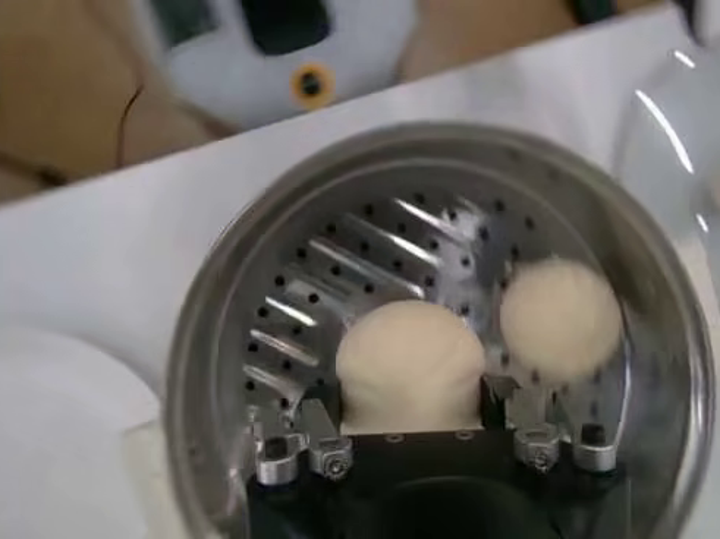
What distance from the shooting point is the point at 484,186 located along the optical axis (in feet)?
1.049

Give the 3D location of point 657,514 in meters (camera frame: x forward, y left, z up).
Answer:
(0.260, -0.169, -0.139)

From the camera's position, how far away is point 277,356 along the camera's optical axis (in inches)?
12.50

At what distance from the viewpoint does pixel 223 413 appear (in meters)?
0.314

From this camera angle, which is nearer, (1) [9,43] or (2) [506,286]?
(2) [506,286]

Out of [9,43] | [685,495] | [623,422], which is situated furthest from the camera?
[9,43]

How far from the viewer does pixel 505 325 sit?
1.033 ft

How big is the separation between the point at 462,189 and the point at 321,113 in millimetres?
197

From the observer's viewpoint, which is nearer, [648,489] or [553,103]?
[648,489]

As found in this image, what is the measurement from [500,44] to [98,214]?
3.564 feet

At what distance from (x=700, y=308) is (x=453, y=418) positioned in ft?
0.525

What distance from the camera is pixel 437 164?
0.303 meters

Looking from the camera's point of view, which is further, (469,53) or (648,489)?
(469,53)

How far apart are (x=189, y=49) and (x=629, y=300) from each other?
0.917 metres

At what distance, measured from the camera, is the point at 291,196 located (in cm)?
27.2

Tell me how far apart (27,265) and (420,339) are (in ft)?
1.277

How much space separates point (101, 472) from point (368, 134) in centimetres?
40.2

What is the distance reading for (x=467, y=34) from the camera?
119.6 centimetres

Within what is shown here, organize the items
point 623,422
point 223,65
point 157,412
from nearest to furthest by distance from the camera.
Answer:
point 623,422, point 157,412, point 223,65

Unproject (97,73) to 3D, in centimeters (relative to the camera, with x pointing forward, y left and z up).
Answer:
(111.6, 58.6, 43.8)

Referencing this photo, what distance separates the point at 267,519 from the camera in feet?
0.438

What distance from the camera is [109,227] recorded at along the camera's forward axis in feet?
1.464

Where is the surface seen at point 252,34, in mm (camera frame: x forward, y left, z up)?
(926, 200, 443)
